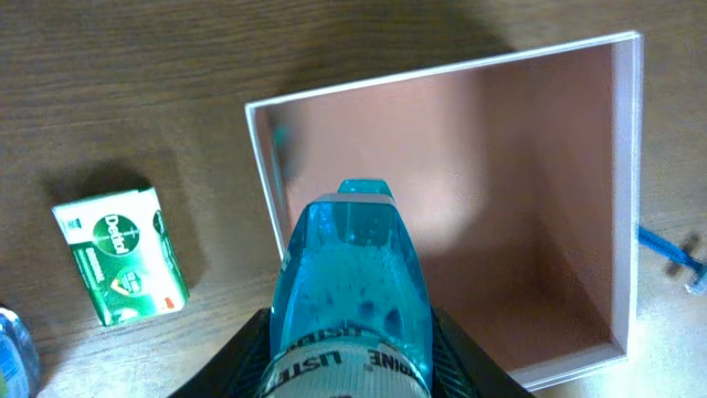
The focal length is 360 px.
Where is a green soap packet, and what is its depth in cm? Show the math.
Location: (112, 224)
Endpoints: (102, 195), (142, 317)
Size in the image = sqrt((142 - 102)^2 + (317 - 195)^2) = 128 px
True size: about 8.6 cm
Depth = focal length * true size / size in the image = 360 * 8.6 / 128 = 24.2 cm
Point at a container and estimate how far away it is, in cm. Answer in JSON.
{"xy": [497, 137], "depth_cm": 27.5}
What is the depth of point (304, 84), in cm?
24.7
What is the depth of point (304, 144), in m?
0.260
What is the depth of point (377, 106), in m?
0.260
